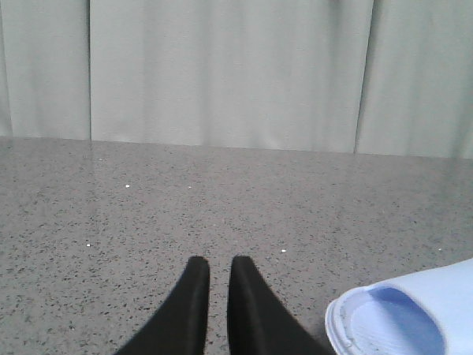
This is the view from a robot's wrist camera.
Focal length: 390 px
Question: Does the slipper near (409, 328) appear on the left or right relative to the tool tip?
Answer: right

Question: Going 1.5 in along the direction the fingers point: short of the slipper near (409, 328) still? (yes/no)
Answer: yes

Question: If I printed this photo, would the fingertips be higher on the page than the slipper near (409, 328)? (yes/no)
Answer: yes

